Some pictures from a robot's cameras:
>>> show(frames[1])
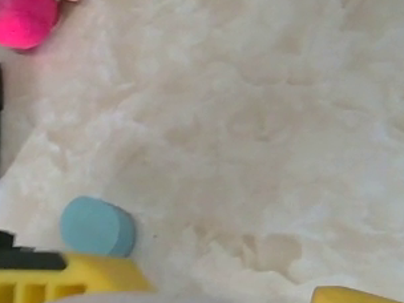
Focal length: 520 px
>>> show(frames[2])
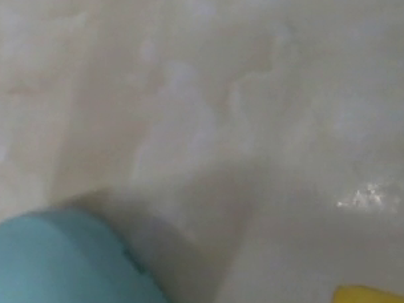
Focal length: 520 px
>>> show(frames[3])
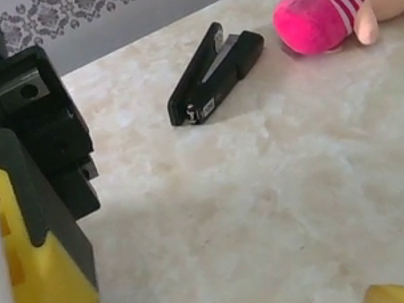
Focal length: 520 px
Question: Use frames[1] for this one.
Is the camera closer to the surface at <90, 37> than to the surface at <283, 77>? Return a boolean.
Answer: False

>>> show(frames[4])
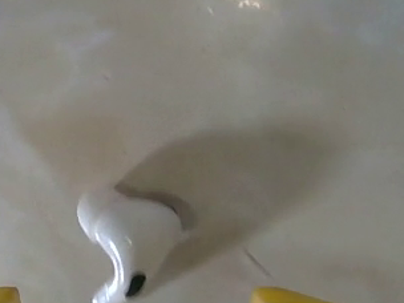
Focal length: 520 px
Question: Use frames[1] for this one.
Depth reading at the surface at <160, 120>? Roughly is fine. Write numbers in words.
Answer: Forty-one centimetres.

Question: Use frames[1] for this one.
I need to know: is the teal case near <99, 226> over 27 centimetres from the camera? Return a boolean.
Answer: True

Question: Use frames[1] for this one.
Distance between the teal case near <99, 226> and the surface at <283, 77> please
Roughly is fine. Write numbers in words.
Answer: Seventeen centimetres.

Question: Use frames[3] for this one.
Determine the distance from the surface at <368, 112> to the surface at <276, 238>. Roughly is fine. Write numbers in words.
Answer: Sixteen centimetres.

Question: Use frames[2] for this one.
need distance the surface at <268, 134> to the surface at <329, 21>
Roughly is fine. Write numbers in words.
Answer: Three centimetres.

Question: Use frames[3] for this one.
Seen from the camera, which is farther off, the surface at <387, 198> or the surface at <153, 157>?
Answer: The surface at <153, 157>.

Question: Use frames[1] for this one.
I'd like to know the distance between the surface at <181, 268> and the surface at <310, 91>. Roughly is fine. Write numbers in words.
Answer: Fifteen centimetres.

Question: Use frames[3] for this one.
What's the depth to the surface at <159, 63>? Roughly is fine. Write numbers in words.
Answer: Sixty-nine centimetres.

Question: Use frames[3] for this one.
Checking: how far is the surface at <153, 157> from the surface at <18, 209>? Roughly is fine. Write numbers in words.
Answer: Forty-two centimetres.

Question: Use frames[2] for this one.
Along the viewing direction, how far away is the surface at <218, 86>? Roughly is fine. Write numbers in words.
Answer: Thirteen centimetres.

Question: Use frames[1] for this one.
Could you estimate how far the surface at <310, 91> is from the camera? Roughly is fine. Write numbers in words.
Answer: Thirty-six centimetres.

